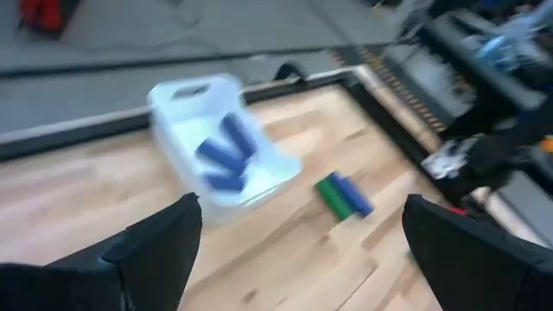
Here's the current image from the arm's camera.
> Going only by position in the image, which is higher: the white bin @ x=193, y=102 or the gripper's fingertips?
The white bin @ x=193, y=102
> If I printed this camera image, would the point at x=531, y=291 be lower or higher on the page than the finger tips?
Lower
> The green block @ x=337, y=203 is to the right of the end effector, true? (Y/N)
Y
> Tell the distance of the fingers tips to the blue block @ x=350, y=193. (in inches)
14.9 inches
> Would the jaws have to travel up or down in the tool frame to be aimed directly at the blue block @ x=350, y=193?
Down
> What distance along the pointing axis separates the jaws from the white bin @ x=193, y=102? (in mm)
332 millimeters
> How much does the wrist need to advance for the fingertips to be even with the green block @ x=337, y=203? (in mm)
309 millimeters
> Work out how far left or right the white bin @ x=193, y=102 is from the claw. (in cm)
Left: 14.2 centimeters
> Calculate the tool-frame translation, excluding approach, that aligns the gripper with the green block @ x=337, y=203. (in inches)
Right: 3.3 inches / down: 6.7 inches
